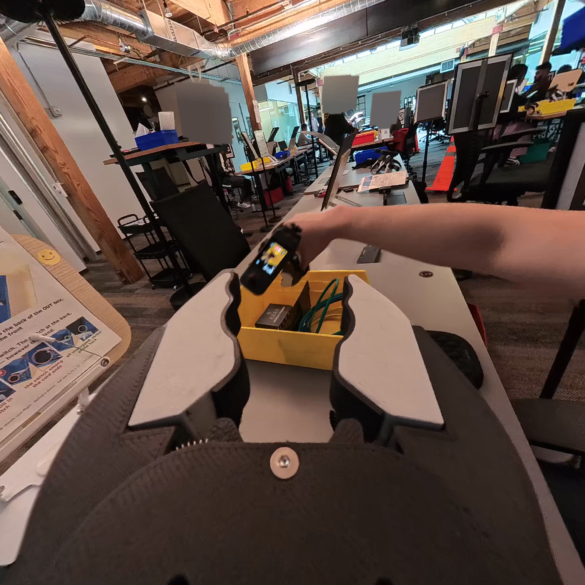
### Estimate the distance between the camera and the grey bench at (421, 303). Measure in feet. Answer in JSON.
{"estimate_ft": 1.9}

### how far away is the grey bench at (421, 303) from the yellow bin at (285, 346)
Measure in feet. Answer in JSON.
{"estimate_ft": 1.1}

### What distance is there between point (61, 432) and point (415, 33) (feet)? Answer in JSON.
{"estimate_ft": 24.1}

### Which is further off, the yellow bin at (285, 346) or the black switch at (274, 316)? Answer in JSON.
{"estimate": "black switch"}

